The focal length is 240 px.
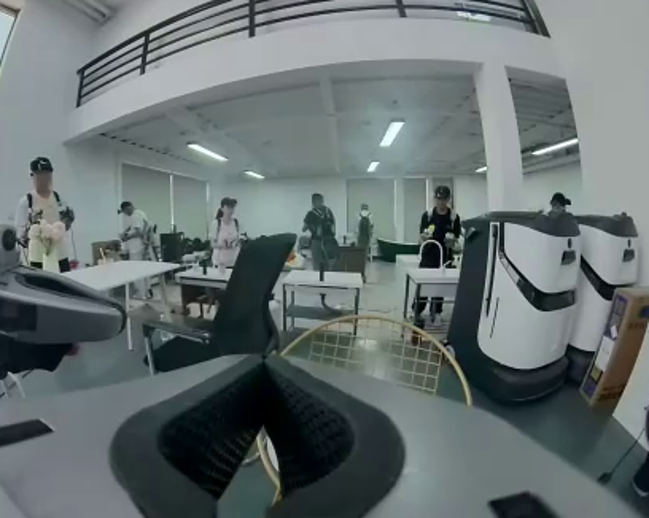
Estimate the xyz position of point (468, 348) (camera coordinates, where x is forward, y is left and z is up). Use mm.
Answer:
(1515, -958, -587)

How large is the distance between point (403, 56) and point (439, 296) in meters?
2.081

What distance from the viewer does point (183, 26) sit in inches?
70.41

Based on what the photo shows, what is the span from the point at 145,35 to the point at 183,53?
32.81 inches

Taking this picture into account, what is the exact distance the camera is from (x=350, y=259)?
485.0cm

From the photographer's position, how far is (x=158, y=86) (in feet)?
5.992

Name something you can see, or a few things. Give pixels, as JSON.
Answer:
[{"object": "chair", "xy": [382, 351]}]

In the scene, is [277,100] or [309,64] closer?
[309,64]

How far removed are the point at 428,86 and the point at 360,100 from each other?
875mm

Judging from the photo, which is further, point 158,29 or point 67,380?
point 158,29

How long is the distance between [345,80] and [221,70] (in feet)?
4.484

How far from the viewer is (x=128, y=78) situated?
2029 millimetres

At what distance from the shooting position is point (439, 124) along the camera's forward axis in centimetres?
367.0

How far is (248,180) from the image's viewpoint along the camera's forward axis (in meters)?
5.181

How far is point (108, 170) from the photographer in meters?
3.103

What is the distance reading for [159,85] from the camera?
1.820 m

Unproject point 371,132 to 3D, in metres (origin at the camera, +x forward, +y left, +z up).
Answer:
(4.069, -0.910, 2.224)
